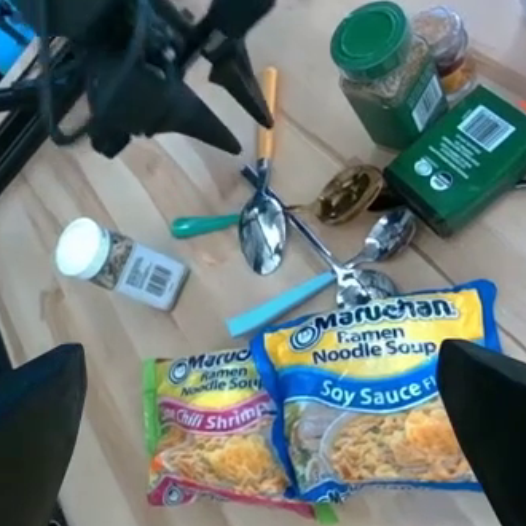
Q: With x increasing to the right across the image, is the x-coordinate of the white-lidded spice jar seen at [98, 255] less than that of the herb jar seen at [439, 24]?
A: yes
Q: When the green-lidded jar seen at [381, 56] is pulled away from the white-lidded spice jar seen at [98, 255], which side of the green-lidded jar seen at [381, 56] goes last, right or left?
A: left
